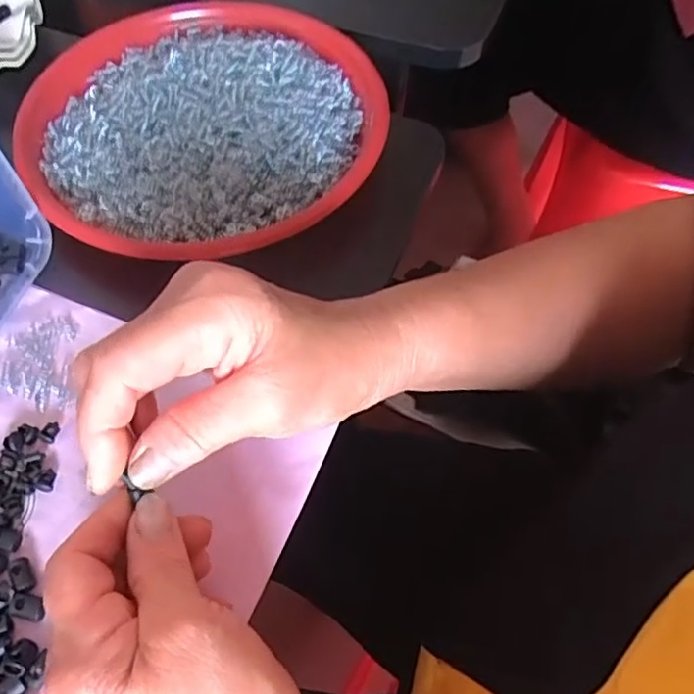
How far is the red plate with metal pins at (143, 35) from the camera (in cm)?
41.7
